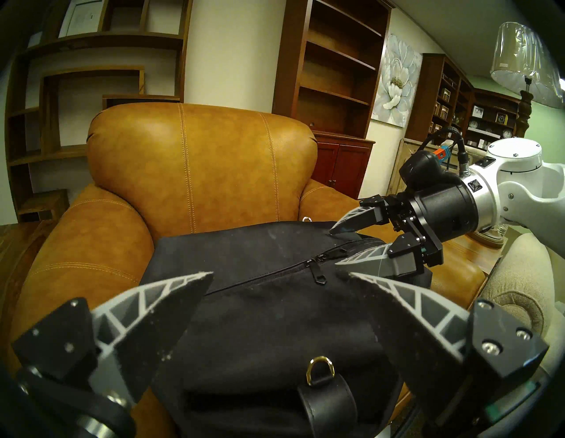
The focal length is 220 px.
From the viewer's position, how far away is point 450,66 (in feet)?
7.234

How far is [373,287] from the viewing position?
3.52 inches

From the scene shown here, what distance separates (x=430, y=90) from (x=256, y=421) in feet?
11.069

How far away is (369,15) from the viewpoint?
162.6 centimetres

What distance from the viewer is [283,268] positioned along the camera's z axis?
251mm

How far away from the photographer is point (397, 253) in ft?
0.668

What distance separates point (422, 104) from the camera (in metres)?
2.452

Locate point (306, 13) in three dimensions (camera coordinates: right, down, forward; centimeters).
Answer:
(17.3, -137.9, 122.9)

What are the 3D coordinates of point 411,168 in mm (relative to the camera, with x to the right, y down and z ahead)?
(142, -53, 222)

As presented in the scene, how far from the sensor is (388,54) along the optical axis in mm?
1969

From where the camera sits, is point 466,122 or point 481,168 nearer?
point 481,168

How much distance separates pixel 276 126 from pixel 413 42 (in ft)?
8.807

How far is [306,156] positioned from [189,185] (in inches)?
18.35

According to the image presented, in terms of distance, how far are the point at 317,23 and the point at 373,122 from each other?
1.238 meters

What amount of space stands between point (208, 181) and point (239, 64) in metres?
1.292

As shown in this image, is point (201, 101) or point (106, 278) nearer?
point (106, 278)

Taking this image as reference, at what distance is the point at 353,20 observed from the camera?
4.634ft

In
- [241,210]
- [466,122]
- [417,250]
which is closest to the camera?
[417,250]

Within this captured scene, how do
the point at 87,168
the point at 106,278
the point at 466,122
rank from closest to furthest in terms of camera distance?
the point at 106,278 < the point at 87,168 < the point at 466,122

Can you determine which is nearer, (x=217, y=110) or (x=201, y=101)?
(x=217, y=110)

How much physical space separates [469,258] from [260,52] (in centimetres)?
178.2

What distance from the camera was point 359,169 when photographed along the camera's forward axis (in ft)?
6.510

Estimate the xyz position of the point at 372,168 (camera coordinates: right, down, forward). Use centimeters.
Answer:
(116.6, -62.6, 266.8)
